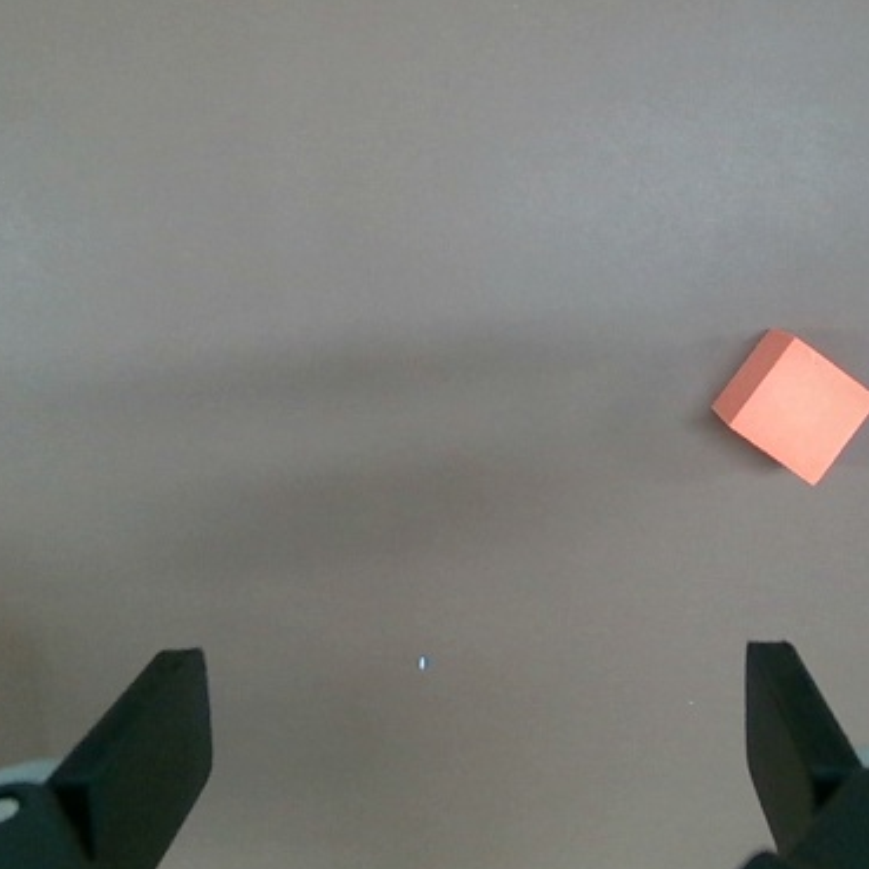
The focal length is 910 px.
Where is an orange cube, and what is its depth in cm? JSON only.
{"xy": [785, 401], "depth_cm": 50.3}
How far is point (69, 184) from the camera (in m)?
0.562
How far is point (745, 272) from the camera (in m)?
0.558
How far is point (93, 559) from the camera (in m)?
0.579
